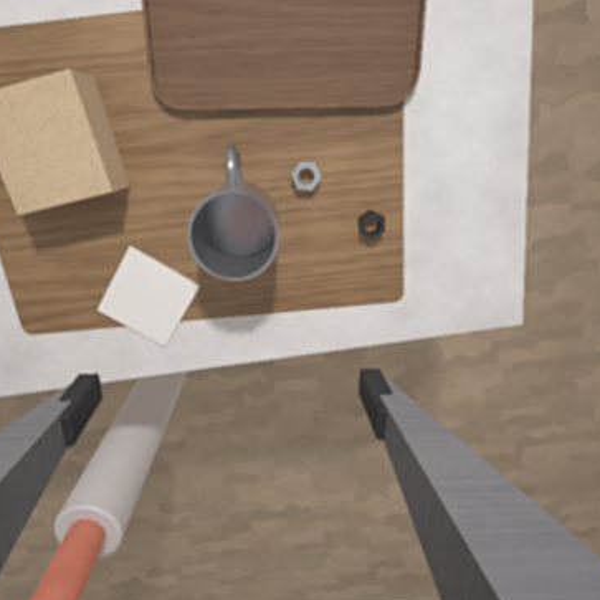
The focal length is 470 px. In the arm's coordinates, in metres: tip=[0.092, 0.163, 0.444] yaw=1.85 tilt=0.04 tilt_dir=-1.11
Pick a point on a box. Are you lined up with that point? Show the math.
Box: pixel (50, 141)
Going straight down, the gripper lands at: (263, 217)
Offset right in the image ≈ -0.187 m
Offset up in the image ≈ 0.076 m
Image right, in the arm's axes = (cos(yaw), sin(yaw)) = (cos(1.85), sin(1.85)) = (-0.276, 0.961)
Image up, in the arm's axes = (-sin(yaw), cos(yaw)) = (-0.961, -0.276)
Move = offset right × image right + offset up × image up = -0.187 × (-0.276, 0.961) + 0.076 × (-0.961, -0.276) = (-0.021, -0.201) m
Target = tip + move = (0.092, 0.163) + (-0.021, -0.201) = (0.071, -0.038) m
Distance to move = √((-0.021)² + (-0.201)²) = 0.202 m
Lined up (within 0.02 m)? 0.202 ≥ 0.02, so no
